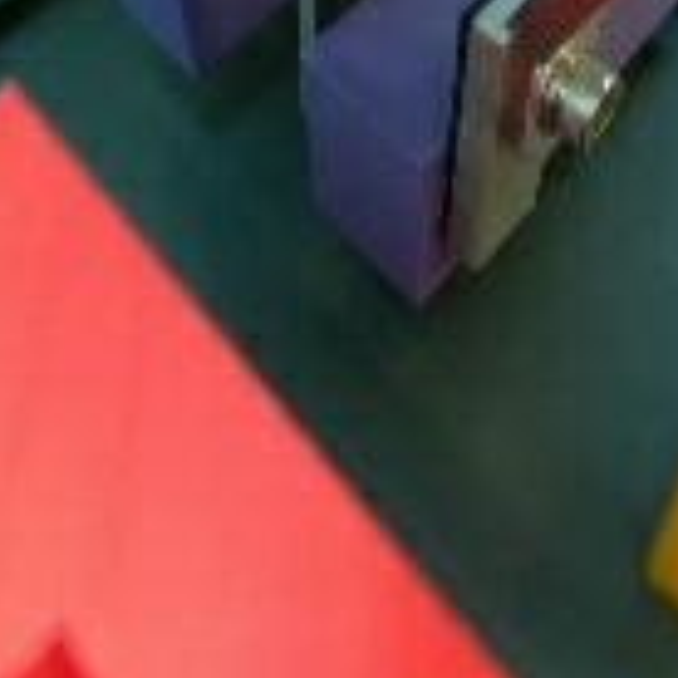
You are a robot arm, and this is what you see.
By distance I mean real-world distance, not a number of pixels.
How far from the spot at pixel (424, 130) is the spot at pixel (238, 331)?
approx. 59 mm

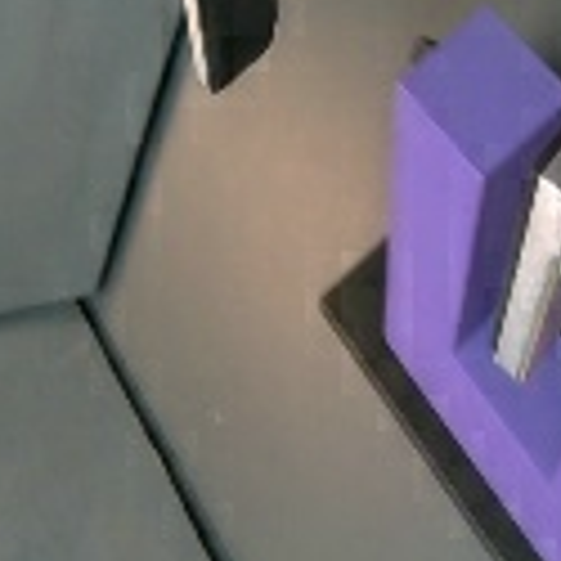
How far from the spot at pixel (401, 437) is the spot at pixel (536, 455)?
approx. 96 mm

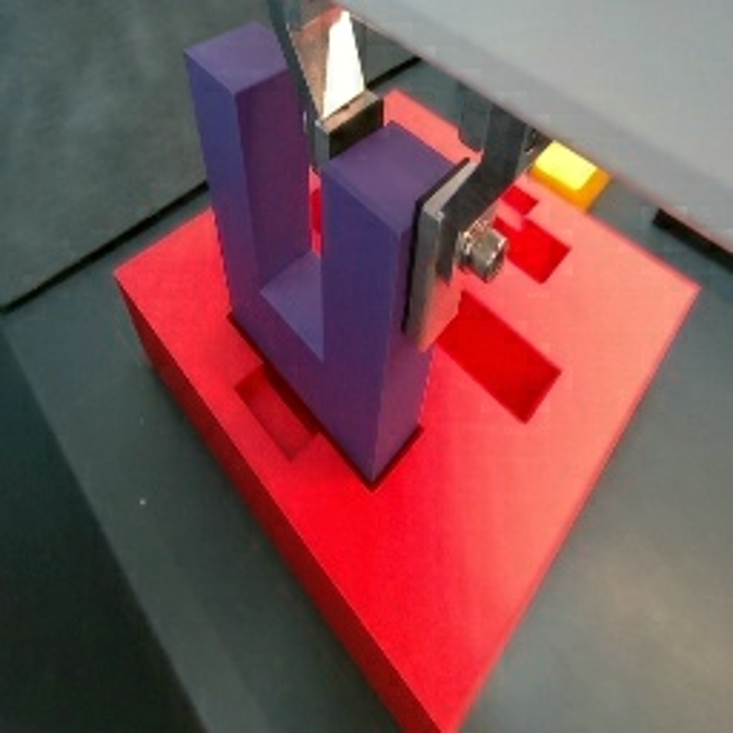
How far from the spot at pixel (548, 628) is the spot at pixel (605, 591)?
approx. 35 mm

